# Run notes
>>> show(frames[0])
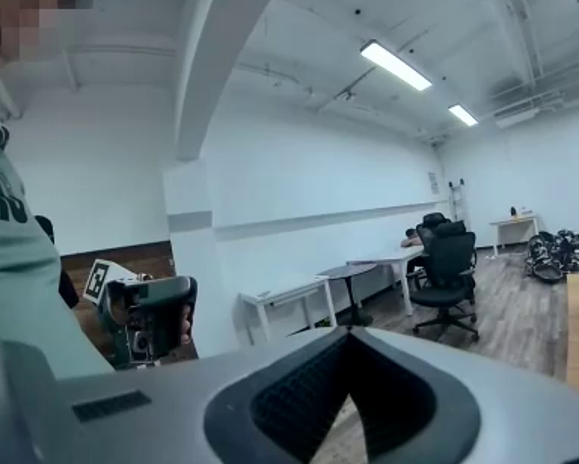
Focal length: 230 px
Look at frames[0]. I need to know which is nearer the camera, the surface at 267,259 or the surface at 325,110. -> surface at 267,259
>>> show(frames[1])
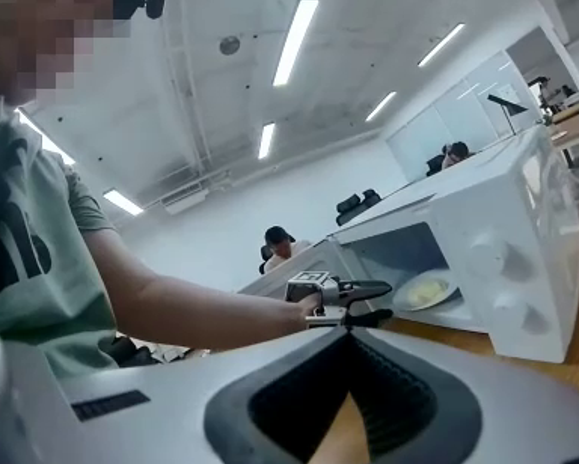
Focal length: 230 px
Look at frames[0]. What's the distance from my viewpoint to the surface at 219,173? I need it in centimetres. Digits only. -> 262
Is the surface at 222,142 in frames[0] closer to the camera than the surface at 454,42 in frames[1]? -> Yes.
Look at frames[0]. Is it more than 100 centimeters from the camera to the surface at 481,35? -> Yes.
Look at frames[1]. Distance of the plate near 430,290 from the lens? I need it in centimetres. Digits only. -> 40
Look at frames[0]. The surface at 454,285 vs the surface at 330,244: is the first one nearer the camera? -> Yes.
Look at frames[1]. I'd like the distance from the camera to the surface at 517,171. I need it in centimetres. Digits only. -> 13
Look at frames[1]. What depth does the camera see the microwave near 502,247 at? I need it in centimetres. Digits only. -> 15
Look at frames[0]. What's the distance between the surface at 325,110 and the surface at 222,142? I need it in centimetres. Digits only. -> 177
